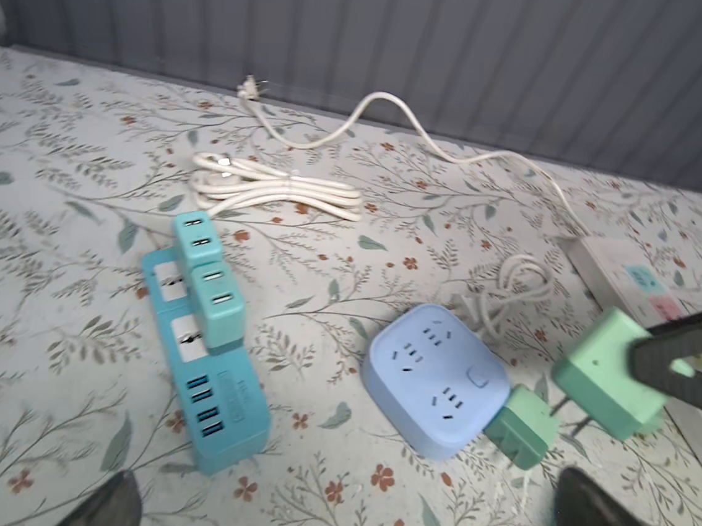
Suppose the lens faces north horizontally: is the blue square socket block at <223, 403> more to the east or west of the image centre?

west

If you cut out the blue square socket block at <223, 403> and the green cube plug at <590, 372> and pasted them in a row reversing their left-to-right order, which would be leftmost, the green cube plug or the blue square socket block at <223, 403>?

the green cube plug

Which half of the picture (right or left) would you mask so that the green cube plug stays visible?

left

